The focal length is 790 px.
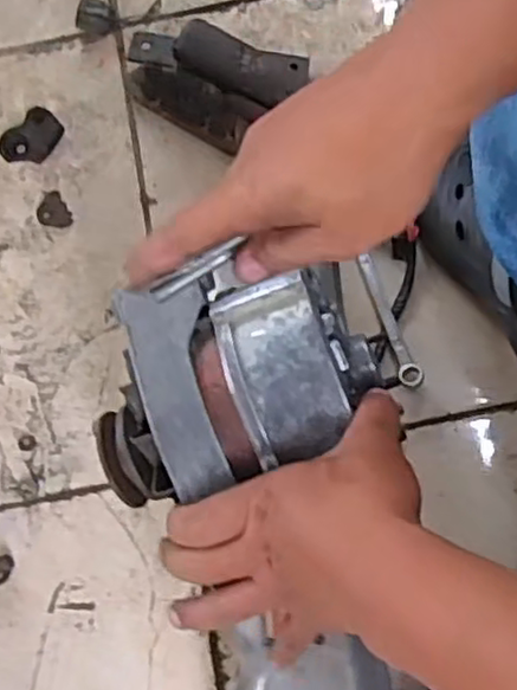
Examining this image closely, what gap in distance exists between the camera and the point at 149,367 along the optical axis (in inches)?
16.78

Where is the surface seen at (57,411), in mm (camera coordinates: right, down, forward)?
(-161, 53, 649)

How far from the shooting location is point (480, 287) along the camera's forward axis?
1.979 ft

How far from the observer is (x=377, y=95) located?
0.941ft

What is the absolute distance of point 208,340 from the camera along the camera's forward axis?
1.418 feet

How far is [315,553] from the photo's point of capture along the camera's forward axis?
35.3cm

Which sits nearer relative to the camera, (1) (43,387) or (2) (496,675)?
(2) (496,675)

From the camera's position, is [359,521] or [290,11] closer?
[359,521]

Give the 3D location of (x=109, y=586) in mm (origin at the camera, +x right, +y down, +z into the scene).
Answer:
(-114, 185, 621)

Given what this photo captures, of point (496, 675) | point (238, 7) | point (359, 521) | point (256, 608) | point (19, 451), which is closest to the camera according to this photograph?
point (496, 675)

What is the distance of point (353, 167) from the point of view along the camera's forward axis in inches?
11.58

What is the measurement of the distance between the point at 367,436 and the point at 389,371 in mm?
251

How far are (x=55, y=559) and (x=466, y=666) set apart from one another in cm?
41.9

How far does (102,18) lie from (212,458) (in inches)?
18.69

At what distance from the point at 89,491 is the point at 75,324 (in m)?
0.136

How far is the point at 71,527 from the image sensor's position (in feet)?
2.073

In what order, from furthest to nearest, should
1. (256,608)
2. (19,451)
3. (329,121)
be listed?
1. (19,451)
2. (256,608)
3. (329,121)

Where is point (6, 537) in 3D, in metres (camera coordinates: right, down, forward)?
(-0.195, 0.149, 0.631)

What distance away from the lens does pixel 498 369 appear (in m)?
0.628

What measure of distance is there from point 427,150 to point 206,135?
0.415 m

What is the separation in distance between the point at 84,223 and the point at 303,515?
1.330ft

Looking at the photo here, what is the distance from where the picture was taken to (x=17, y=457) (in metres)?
0.643

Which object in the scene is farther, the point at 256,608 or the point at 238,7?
the point at 238,7
